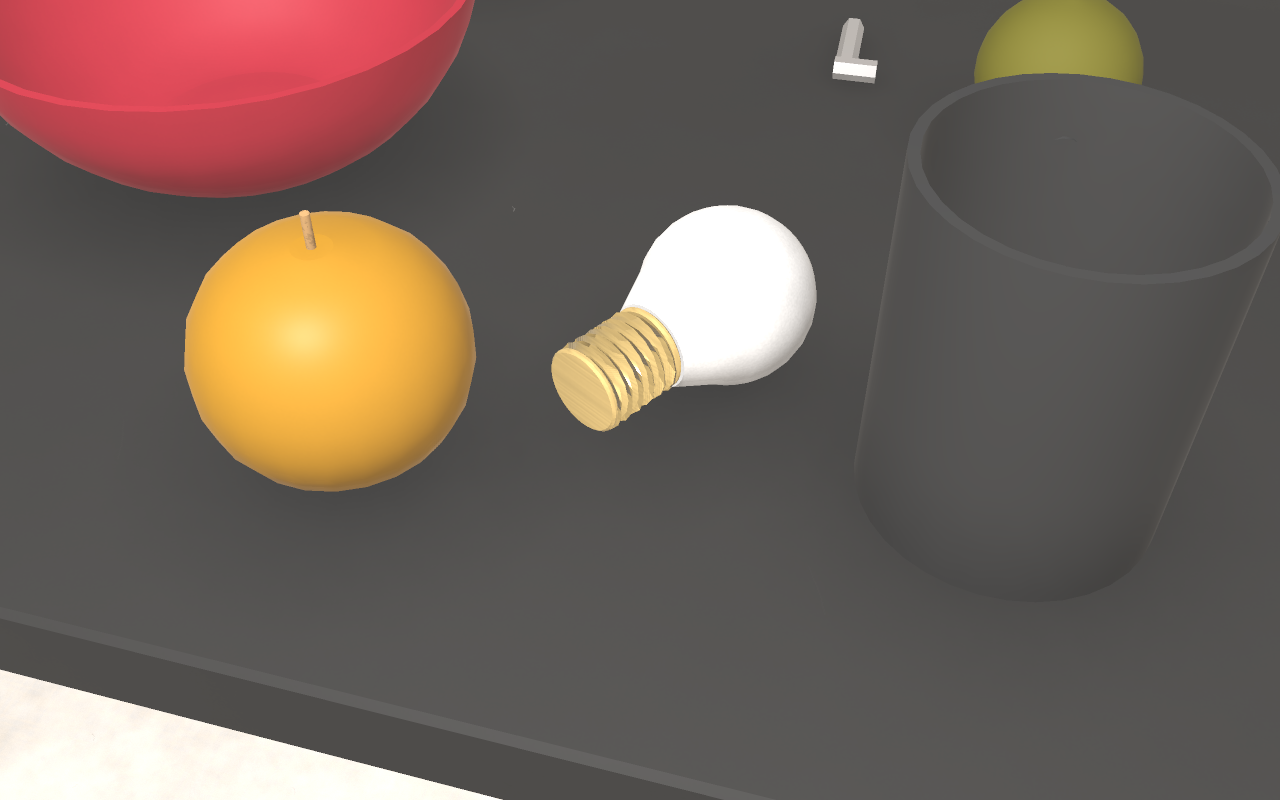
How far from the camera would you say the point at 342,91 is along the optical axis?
0.40 metres

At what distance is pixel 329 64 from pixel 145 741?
2.876ft

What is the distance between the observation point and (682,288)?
357mm

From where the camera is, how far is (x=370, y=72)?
1.318ft

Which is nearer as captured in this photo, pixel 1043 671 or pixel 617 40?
pixel 1043 671

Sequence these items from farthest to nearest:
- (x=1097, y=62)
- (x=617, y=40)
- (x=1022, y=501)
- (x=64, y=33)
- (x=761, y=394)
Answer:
(x=617, y=40) > (x=64, y=33) > (x=1097, y=62) > (x=761, y=394) > (x=1022, y=501)

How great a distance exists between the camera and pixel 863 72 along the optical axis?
512 millimetres

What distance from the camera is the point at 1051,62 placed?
17.33 inches

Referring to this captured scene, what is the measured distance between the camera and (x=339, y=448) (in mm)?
325

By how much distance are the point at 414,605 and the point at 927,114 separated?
0.567 ft

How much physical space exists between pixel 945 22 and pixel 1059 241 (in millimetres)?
231

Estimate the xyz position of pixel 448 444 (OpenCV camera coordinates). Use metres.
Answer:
(-0.054, 0.013, 0.375)

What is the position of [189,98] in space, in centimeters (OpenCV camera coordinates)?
(-16.9, -11.3, 49.9)

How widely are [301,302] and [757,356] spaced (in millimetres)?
124

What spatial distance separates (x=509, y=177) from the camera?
46.9cm

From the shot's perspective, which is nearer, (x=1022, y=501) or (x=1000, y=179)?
(x=1022, y=501)

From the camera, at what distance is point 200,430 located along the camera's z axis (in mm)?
378
